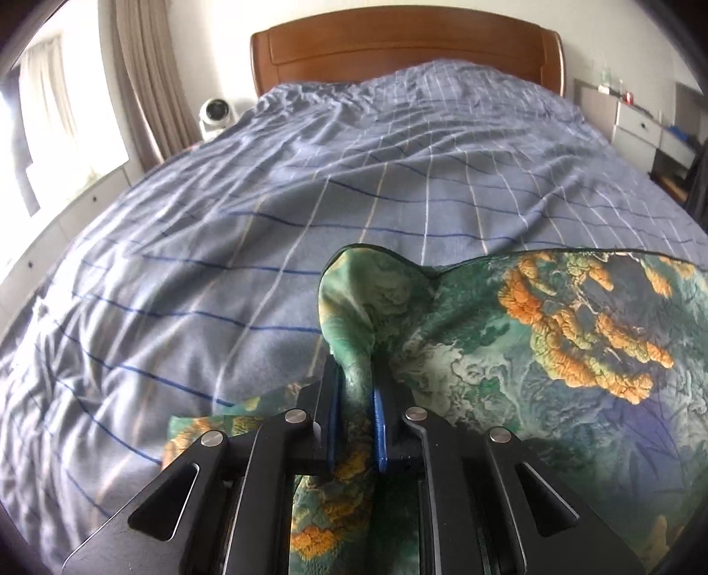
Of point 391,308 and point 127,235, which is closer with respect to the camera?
point 391,308

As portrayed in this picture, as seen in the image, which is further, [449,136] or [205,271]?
[449,136]

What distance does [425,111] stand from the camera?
0.709 meters

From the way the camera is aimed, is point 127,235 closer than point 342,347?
No

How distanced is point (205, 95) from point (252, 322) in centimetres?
215.3

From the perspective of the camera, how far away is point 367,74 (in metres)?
1.075

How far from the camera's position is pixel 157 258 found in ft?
0.642

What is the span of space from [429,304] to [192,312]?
0.495 ft

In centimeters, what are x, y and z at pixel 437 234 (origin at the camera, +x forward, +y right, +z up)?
(20.7, 6.8, 4.6)

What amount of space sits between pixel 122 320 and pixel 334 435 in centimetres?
20.2

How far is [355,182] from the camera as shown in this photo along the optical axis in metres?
0.248

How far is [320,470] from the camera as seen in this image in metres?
0.063

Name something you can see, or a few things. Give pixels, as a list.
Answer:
- wooden headboard (405,44)
- green printed cloth (553,345)

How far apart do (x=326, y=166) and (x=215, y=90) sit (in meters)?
1.880

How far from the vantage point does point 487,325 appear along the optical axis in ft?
0.375

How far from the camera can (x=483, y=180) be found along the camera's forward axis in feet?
0.894

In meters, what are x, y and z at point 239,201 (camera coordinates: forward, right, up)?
(0.285, -0.130, 0.106)

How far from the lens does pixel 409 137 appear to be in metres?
0.440
